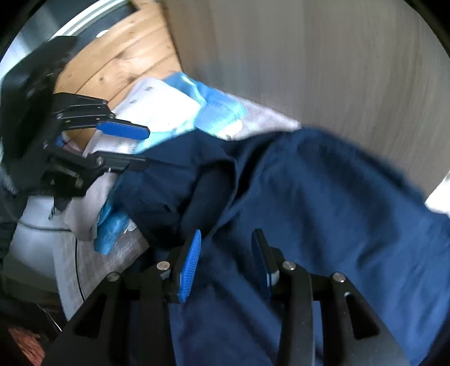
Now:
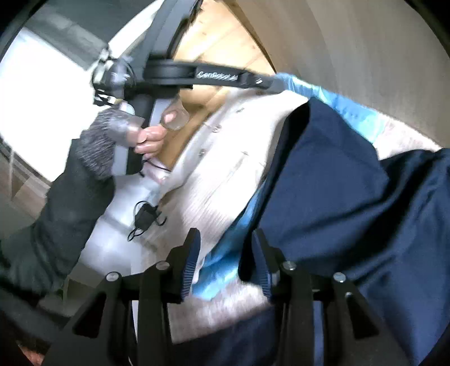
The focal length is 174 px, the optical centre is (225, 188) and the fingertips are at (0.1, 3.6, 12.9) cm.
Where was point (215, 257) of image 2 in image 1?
[104, 215]
